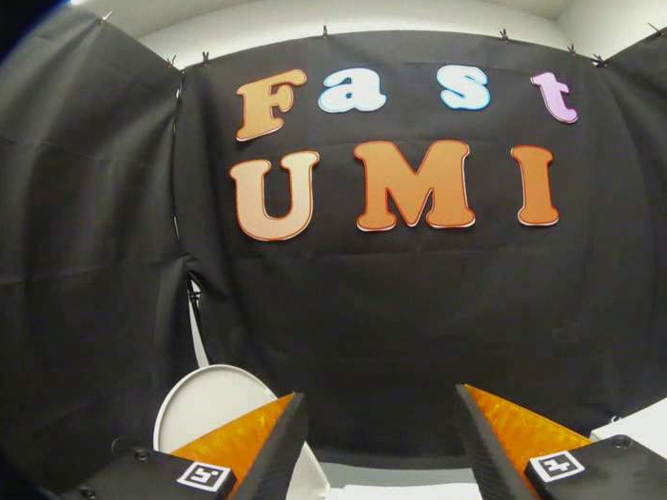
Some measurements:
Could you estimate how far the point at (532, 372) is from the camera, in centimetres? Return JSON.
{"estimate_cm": 97.3}
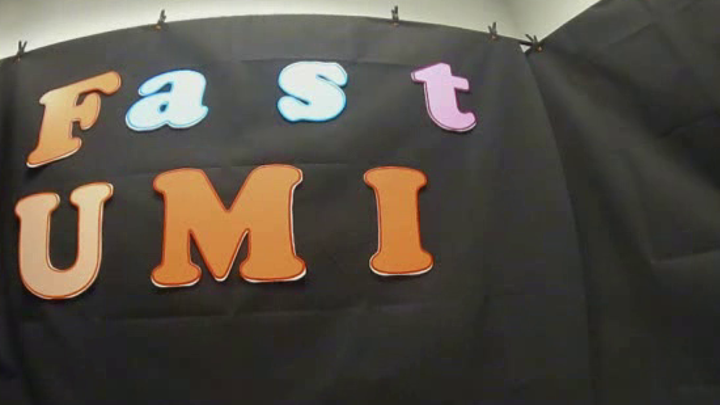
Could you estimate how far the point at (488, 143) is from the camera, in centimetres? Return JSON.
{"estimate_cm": 134.6}
